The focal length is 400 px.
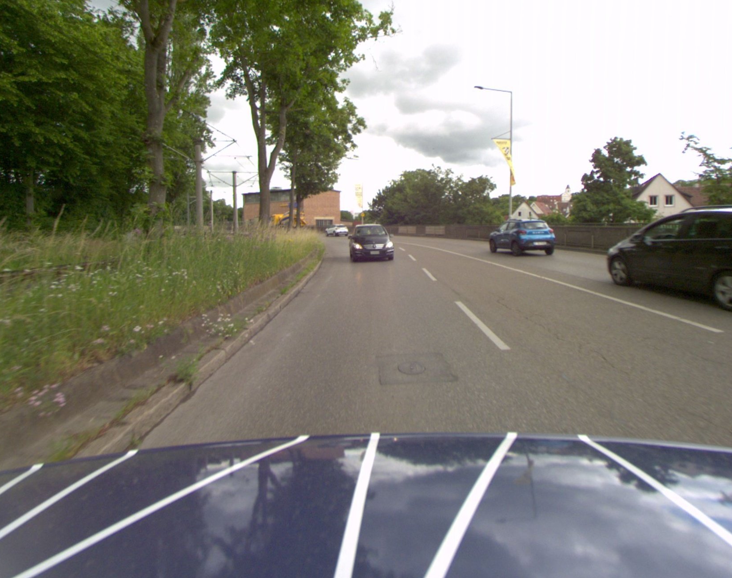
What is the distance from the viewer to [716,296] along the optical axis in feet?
20.3

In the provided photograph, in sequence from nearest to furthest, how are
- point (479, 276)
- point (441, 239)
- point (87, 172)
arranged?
1. point (479, 276)
2. point (87, 172)
3. point (441, 239)

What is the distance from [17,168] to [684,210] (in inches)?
2502

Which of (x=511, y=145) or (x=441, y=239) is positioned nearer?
(x=511, y=145)

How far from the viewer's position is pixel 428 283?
11185mm

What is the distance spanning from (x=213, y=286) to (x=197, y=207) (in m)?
19.5

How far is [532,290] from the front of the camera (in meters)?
9.20

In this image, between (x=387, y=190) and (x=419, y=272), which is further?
(x=387, y=190)

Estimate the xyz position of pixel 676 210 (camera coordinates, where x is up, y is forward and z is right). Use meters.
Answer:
(9.63, 47.46, 38.12)

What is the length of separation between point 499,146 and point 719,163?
38.3ft

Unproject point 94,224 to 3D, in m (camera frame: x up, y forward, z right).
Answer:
(4.60, 28.60, -18.96)

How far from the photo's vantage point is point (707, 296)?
248 inches

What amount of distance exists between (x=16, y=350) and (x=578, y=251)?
58.7ft

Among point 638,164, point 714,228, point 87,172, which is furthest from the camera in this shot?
point 638,164

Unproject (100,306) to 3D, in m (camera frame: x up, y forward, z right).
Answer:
(-0.14, 3.93, -2.47)

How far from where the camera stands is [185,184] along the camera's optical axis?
4780cm

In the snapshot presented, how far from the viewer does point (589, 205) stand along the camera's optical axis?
25325 mm

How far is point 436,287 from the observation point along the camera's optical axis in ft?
33.5

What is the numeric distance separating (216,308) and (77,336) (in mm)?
2499

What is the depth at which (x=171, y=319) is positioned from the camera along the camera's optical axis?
4799 mm

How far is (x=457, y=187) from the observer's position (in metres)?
49.5

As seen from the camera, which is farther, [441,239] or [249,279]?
[441,239]

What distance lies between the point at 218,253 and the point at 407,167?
6934cm
